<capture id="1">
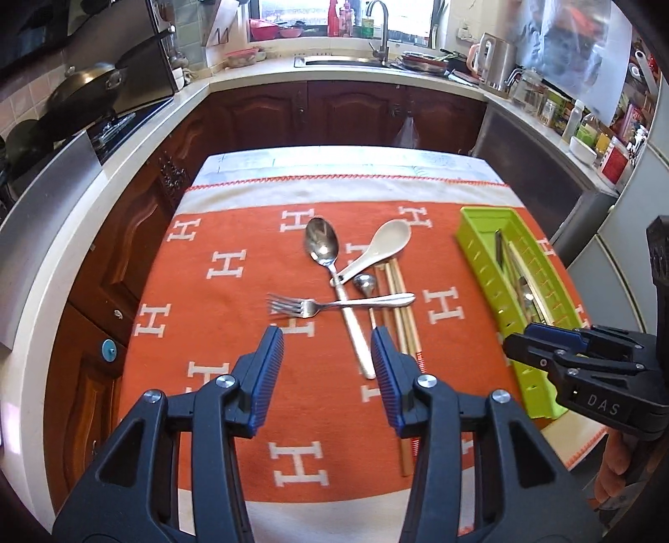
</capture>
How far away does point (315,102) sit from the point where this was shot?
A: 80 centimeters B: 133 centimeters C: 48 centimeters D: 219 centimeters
A: 80 centimeters

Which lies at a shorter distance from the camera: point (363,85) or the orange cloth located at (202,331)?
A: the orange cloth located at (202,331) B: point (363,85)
A: the orange cloth located at (202,331)

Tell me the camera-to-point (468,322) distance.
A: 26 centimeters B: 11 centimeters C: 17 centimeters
A: 26 centimeters

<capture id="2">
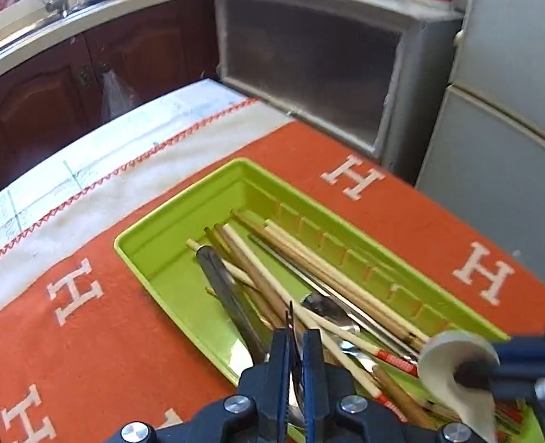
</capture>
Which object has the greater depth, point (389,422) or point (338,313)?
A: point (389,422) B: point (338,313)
B: point (338,313)

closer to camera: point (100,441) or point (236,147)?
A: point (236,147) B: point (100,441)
B: point (100,441)

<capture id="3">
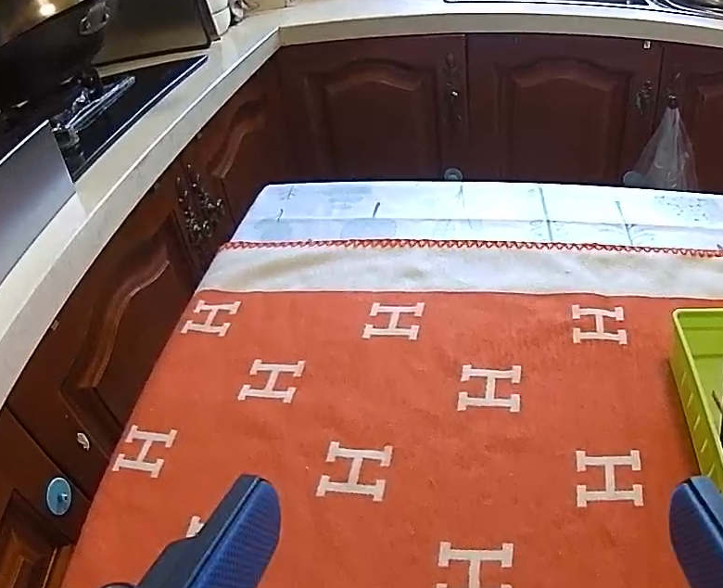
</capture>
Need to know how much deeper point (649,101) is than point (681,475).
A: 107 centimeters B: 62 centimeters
B: 62 centimeters

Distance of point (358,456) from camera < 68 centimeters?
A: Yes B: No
A: Yes

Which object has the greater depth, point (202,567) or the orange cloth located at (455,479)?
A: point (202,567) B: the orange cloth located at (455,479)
B: the orange cloth located at (455,479)

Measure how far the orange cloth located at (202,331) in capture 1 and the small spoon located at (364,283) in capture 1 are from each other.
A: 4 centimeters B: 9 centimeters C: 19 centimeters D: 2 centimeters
C: 19 centimeters

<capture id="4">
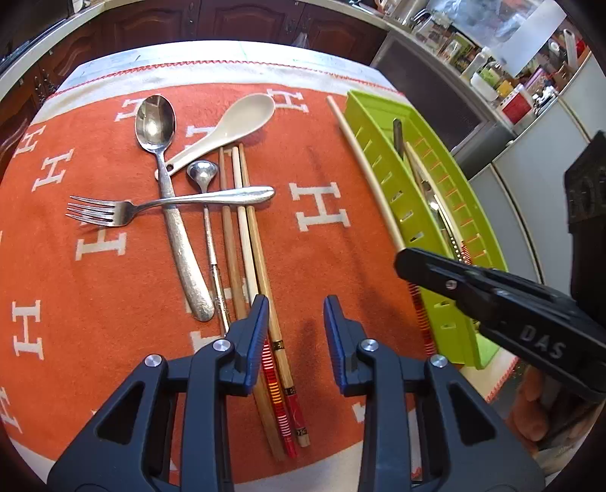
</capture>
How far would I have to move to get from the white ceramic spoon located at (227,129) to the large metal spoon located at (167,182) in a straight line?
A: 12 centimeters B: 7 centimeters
B: 7 centimeters

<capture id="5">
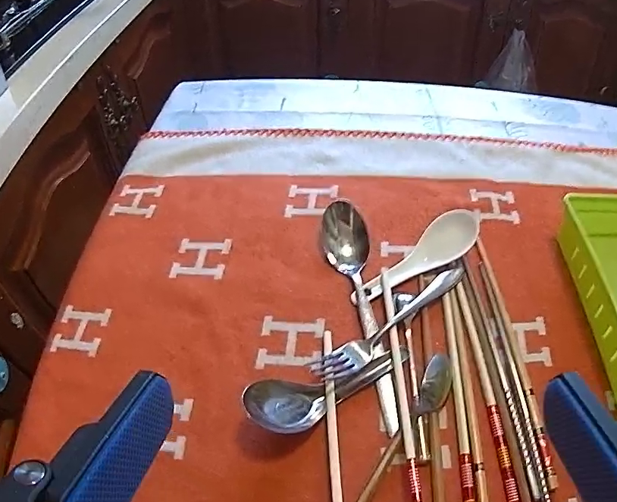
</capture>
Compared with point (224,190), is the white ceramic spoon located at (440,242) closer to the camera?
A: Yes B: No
A: Yes

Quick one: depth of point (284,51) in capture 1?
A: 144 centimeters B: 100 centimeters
B: 100 centimeters

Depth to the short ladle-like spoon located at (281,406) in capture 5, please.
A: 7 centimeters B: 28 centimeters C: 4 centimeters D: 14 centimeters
B: 28 centimeters

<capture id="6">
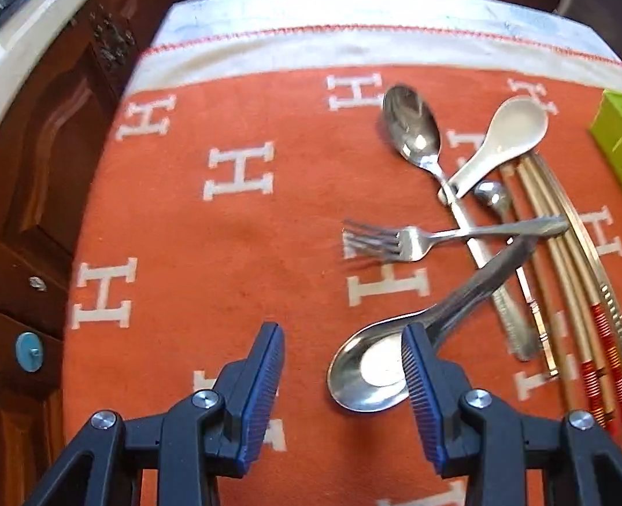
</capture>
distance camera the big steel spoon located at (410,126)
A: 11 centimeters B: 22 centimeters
B: 22 centimeters

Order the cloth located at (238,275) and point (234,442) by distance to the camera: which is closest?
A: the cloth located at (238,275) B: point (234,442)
B: point (234,442)

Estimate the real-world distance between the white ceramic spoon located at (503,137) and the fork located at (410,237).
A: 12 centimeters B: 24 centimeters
A: 12 centimeters

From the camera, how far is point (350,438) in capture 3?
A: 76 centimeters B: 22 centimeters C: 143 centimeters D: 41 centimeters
D: 41 centimeters

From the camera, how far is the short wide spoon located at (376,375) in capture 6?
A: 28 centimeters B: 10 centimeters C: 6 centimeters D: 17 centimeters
D: 17 centimeters

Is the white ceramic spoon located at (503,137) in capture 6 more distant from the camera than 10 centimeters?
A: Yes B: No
A: Yes

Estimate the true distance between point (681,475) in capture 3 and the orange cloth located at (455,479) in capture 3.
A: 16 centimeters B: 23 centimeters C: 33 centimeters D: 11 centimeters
A: 16 centimeters

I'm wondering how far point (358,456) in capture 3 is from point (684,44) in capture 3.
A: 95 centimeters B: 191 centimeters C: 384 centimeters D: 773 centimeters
A: 95 centimeters

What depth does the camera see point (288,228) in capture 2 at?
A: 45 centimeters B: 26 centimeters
B: 26 centimeters

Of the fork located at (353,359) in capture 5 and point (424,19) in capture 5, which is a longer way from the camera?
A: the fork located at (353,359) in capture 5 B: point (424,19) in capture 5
B: point (424,19) in capture 5

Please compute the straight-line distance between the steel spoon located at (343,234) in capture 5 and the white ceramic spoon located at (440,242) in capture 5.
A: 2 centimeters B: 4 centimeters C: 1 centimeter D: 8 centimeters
D: 8 centimeters

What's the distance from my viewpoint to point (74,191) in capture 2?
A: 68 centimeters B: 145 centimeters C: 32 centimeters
C: 32 centimeters

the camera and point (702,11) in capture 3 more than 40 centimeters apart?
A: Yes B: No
A: Yes

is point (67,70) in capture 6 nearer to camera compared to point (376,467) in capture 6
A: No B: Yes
A: No

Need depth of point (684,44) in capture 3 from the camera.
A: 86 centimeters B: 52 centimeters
A: 86 centimeters

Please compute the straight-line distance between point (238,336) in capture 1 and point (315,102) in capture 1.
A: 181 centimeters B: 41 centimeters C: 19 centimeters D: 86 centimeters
D: 86 centimeters

